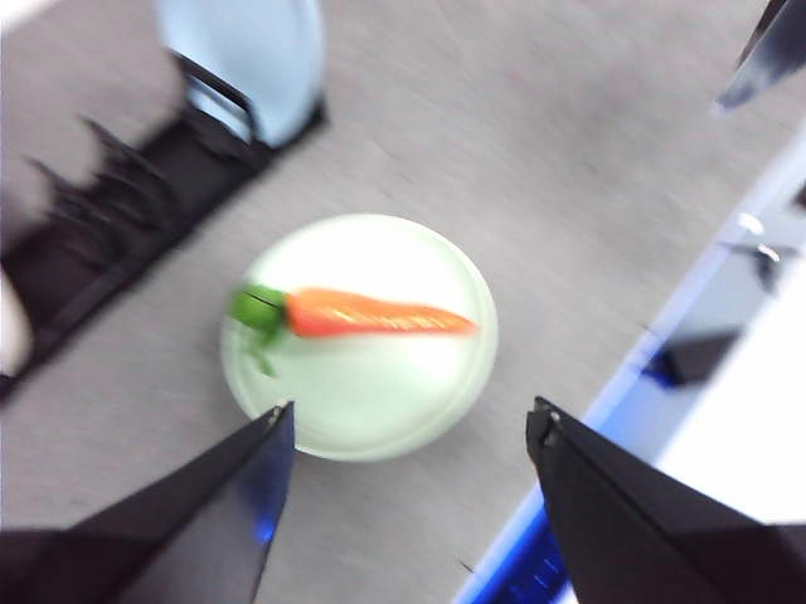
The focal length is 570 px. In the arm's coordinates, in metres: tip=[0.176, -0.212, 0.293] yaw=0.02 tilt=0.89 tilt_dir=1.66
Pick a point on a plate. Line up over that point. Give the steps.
Plate: at (367, 404)
Where the gripper would land: (453, 561)
Offset right in the image ≈ -0.058 m
Offset up in the image ≈ 0.105 m
Image right, in the arm's axes = (cos(yaw), sin(yaw)) = (cos(0.02), sin(0.02)) = (1.000, 0.020)
Image up, in the arm's axes = (-sin(yaw), cos(yaw)) = (-0.020, 1.000)
Move = offset right × image right + offset up × image up = -0.058 × (1.000, 0.020) + 0.105 × (-0.020, 1.000) = (-0.060, 0.104) m
Target = tip + move = (0.176, -0.212) + (-0.060, 0.104) = (0.116, -0.108) m
Length of the move = √((-0.060)² + 0.104²) = 0.120 m
Lined up to begin with (within 0.02 m)? 0.120 ≥ 0.02, so no
